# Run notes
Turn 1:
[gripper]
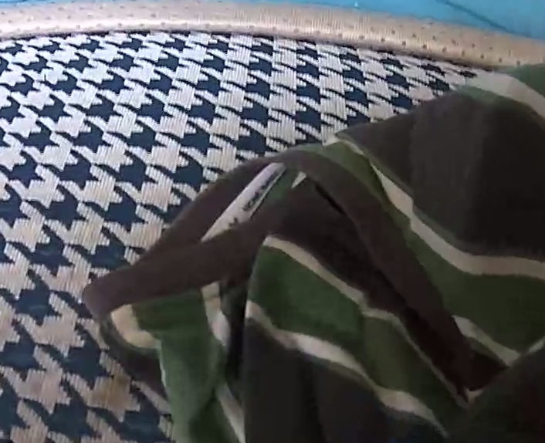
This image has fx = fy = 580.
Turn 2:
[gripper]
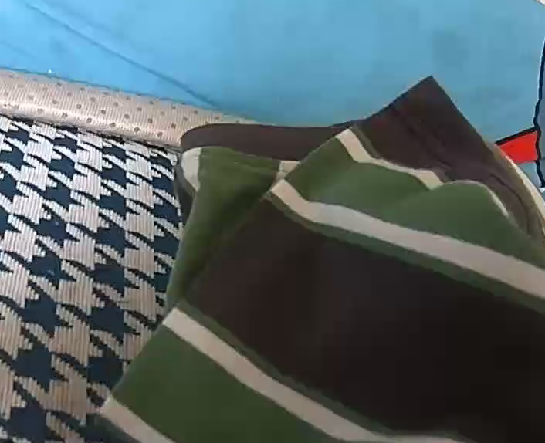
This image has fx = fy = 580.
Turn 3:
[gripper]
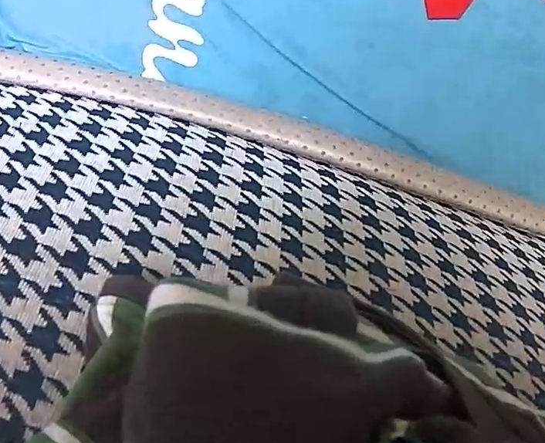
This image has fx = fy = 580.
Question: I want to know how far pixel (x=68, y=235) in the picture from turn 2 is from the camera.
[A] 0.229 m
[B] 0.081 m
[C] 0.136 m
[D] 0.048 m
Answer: [A] 0.229 m

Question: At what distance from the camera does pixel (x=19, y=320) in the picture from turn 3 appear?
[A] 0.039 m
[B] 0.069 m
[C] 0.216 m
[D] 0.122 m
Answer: [C] 0.216 m

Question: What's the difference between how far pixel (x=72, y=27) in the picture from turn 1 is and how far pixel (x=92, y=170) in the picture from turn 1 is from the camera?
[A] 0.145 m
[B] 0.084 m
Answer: [B] 0.084 m

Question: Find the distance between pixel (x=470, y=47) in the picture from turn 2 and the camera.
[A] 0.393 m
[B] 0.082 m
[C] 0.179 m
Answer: [A] 0.393 m

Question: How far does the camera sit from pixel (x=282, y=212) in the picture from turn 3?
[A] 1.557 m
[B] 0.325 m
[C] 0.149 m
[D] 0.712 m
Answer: [B] 0.325 m

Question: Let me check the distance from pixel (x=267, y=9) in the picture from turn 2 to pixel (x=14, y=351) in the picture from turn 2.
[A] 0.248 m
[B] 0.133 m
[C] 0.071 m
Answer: [A] 0.248 m

